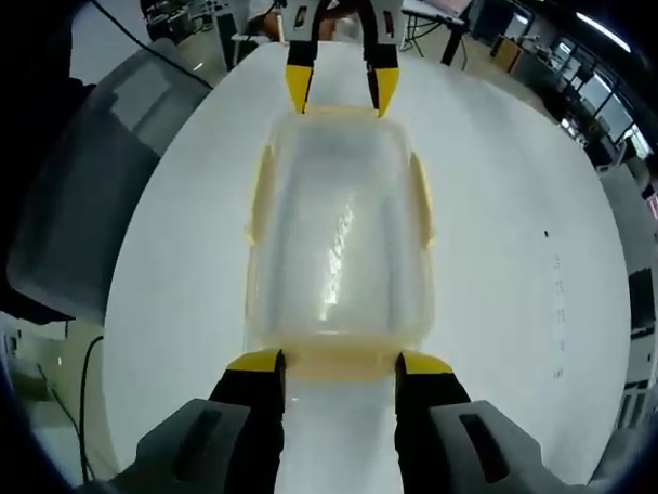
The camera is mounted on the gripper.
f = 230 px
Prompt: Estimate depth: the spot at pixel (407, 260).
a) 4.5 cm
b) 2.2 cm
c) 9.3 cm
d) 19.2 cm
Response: d

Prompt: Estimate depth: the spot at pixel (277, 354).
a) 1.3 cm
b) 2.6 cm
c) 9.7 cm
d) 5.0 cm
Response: c

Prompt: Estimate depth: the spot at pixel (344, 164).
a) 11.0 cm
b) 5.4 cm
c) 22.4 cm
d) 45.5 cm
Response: c

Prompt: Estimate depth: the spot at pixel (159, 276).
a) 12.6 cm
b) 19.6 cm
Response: b

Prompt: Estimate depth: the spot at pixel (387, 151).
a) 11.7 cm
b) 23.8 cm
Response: b

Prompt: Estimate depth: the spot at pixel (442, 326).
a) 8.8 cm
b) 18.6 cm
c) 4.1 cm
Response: b

